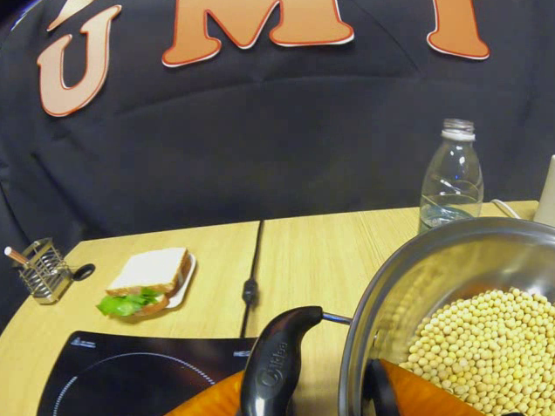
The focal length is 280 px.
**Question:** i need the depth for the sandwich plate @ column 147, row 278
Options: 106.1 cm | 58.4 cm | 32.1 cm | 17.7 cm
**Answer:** 32.1 cm

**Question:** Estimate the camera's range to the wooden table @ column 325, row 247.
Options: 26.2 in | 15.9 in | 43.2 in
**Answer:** 15.9 in

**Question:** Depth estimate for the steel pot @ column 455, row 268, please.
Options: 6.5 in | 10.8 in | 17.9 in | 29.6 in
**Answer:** 6.5 in

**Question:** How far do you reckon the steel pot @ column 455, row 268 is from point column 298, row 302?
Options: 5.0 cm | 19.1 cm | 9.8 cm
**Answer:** 19.1 cm

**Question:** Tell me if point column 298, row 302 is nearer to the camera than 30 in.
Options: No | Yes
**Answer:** Yes

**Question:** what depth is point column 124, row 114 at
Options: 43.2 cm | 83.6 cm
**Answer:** 43.2 cm

